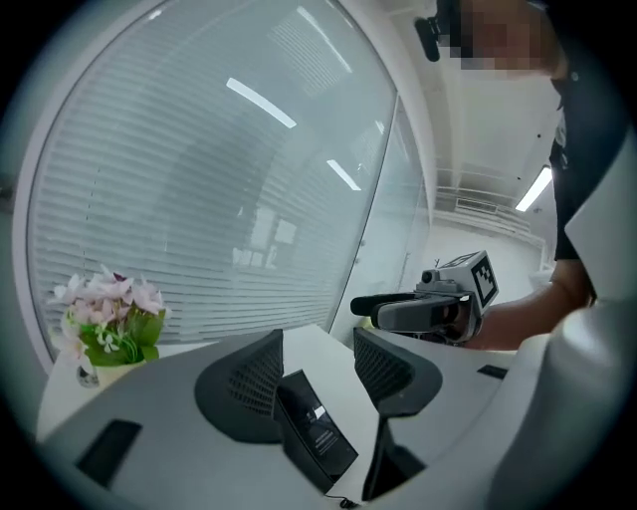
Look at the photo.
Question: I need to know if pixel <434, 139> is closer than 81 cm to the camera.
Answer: Nope.

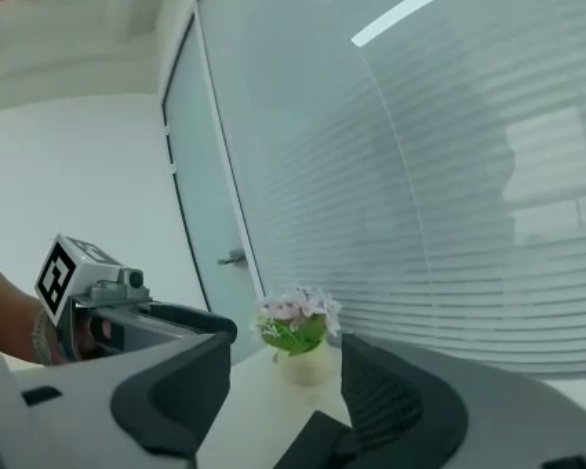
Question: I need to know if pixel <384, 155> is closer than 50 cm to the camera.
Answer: Yep.

